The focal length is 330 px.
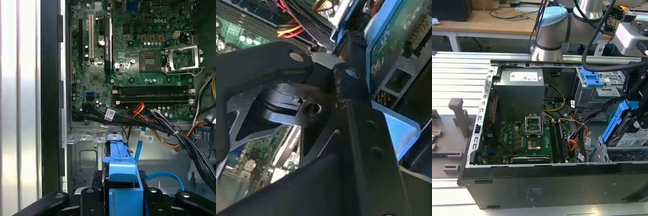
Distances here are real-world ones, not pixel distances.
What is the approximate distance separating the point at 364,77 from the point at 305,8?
17.7cm

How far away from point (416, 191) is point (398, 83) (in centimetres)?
4.8

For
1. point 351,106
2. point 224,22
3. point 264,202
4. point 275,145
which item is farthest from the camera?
point 275,145

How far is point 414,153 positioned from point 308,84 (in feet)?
0.153

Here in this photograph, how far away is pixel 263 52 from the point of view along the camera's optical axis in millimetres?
104

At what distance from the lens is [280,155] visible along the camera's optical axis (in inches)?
14.38

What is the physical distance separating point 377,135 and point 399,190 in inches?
0.70

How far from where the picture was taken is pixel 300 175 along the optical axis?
0.247 feet

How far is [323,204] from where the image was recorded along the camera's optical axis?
7.1 centimetres

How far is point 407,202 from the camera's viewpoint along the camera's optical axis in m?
0.070

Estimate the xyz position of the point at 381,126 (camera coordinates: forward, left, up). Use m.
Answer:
(0.091, -0.016, -0.005)

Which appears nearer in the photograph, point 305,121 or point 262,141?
point 305,121

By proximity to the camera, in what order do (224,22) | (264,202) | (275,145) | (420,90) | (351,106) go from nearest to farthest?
1. (264,202)
2. (351,106)
3. (420,90)
4. (224,22)
5. (275,145)

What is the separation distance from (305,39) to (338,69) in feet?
0.754

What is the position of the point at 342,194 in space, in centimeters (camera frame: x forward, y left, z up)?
(7.4, -0.4, -1.9)

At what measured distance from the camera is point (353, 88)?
111mm

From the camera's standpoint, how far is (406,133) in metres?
0.120

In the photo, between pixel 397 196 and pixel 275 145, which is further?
pixel 275 145

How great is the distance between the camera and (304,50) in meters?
0.114

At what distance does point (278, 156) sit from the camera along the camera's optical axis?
0.367 metres

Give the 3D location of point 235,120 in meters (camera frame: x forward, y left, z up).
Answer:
(0.096, 0.024, -0.003)

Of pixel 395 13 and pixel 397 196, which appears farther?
pixel 395 13
